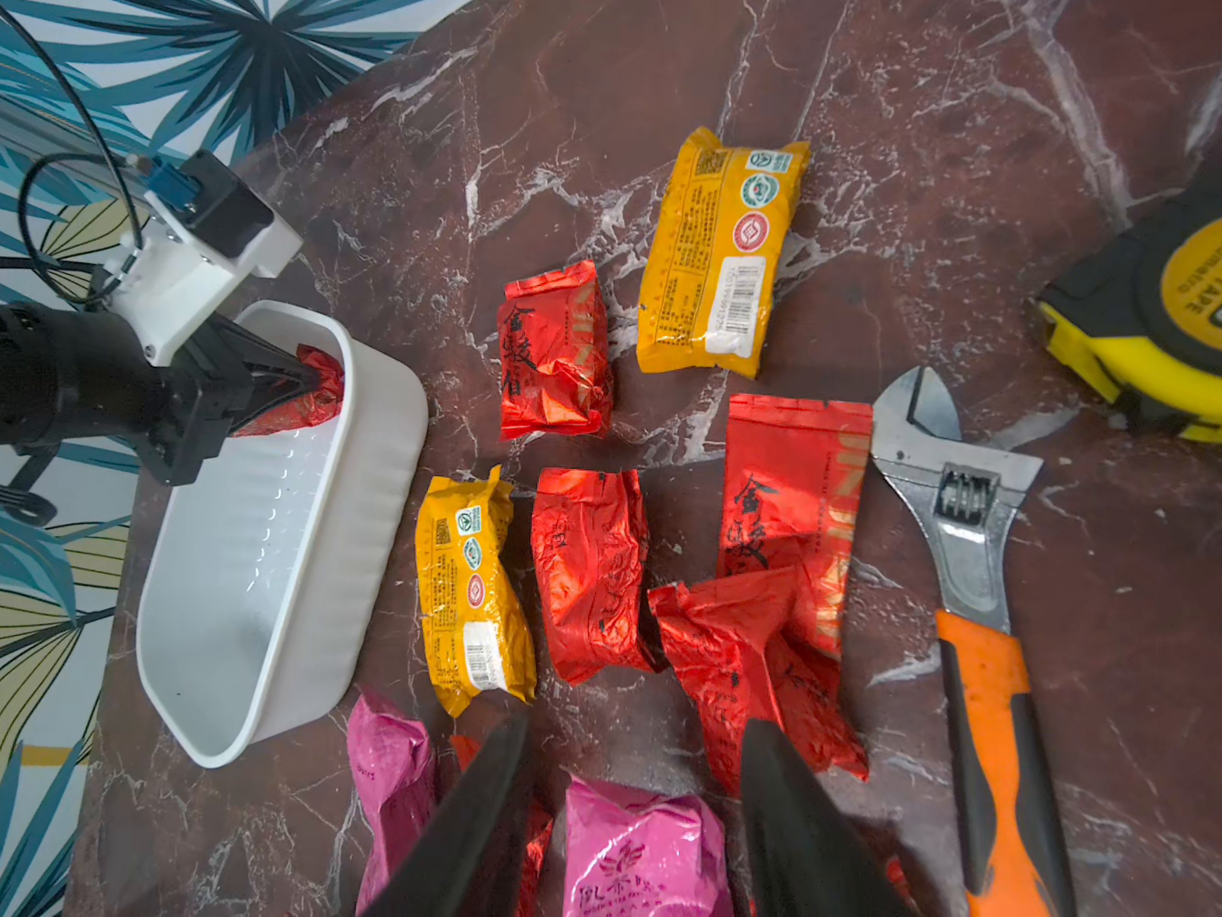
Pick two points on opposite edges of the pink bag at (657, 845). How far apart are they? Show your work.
Actual size ≈ 5.5 cm
Edges: (565, 845), (724, 845)
Size in pixels = 724 - 565 = 159 px
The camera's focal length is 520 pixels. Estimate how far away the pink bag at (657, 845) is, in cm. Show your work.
Depth = focal length × actual size / size in pixels = 520 × 5.5 / 159 = 18.0 cm
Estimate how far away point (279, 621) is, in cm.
27.1
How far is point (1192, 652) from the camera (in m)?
0.156
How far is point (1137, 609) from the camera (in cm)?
16.4
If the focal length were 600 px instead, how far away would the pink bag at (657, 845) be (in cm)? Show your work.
Depth = focal length × actual size / size in pixels = 600 × 5.5 / 159 = 20.8 cm
